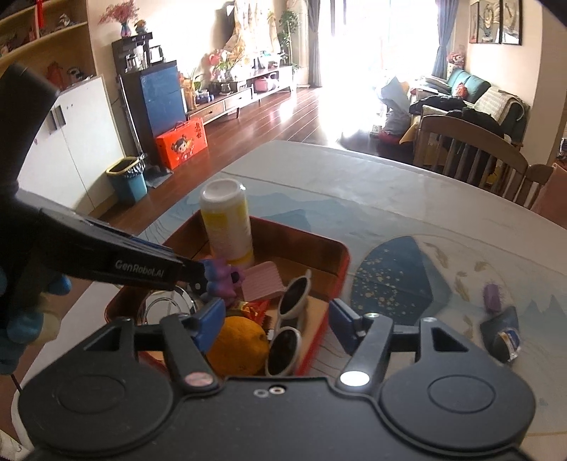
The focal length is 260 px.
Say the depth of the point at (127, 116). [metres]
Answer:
About 1.64 m
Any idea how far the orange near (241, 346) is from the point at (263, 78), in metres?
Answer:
About 3.89 m
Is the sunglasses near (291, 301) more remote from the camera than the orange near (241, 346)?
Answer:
Yep
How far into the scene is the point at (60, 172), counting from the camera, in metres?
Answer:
About 1.25 m
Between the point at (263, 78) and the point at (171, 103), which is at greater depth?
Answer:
The point at (263, 78)
